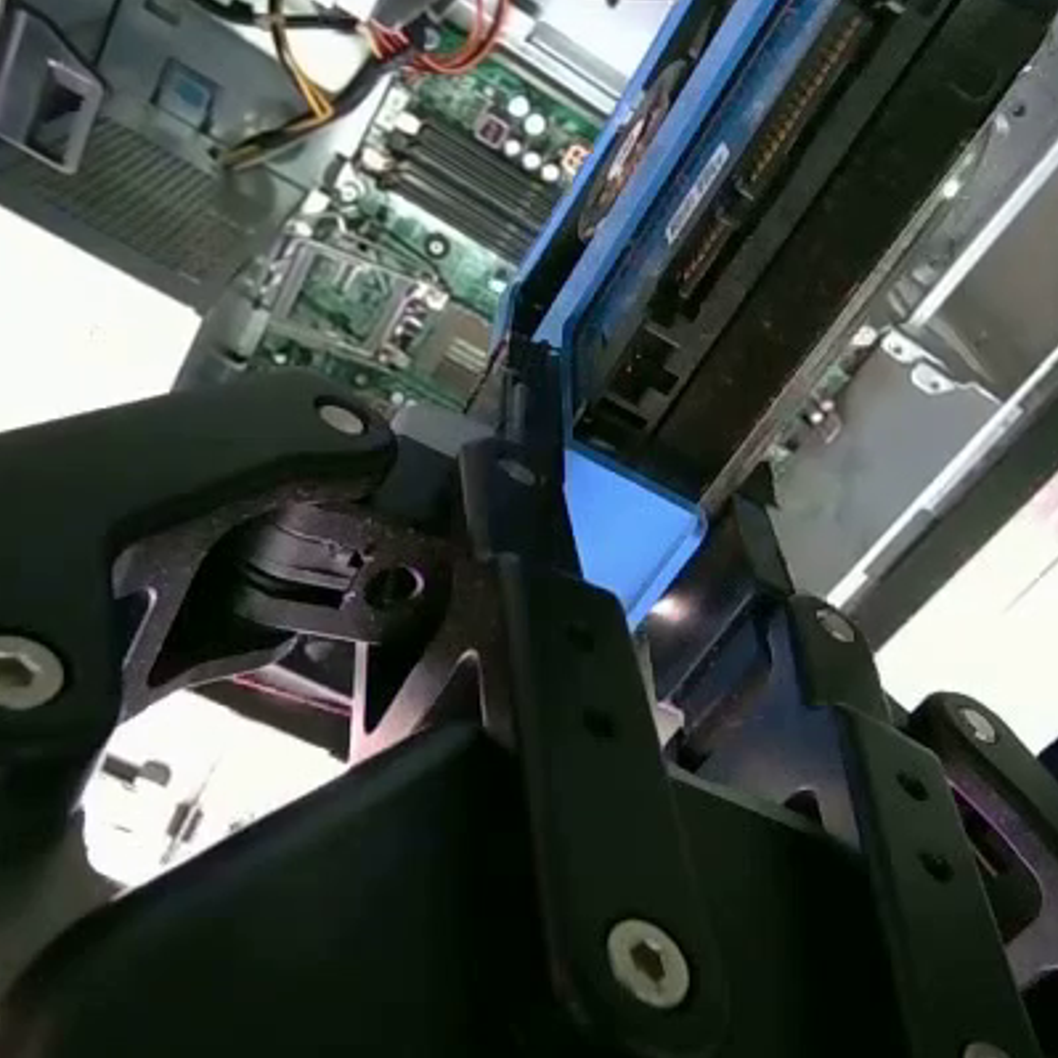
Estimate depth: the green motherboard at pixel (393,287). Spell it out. four hundred sixty-five millimetres
